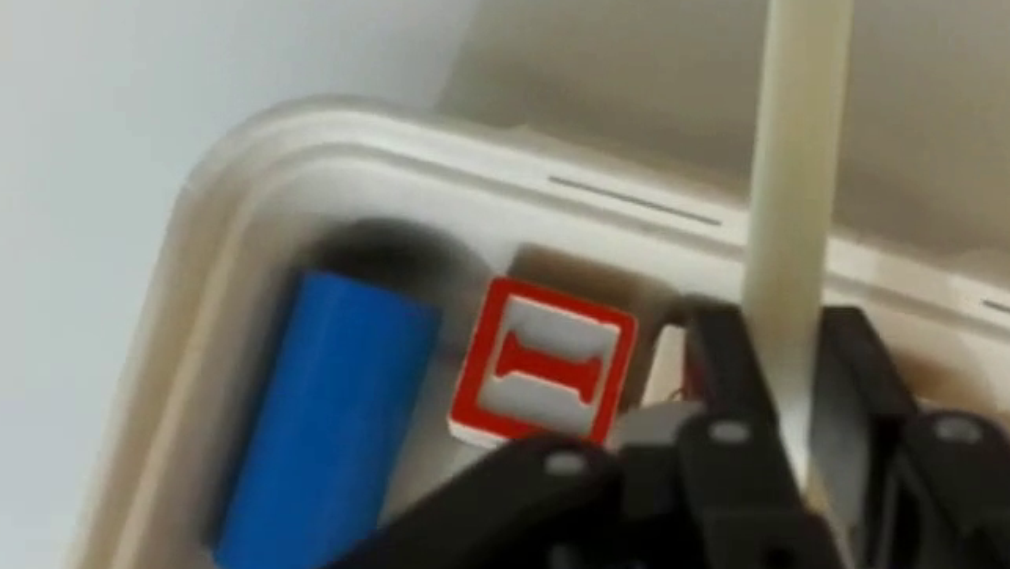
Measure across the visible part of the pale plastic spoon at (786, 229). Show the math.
Real span ≈ 1.2 cm
Edge pixels: (747, 226), (828, 233)
Apparent span = √((828 − 747)² + (233 − 226)²) = 81 px
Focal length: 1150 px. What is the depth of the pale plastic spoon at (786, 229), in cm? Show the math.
Depth = focal length × real span / apparent span = 1150 × 1.2 / 81 = 17.0 cm
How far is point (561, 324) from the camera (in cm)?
22.5
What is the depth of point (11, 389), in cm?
25.0
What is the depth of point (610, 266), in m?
0.230
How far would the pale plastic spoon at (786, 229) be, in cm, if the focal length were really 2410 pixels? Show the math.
Depth = focal length × real span / apparent span = 2410 × 1.2 / 81 = 35.7 cm
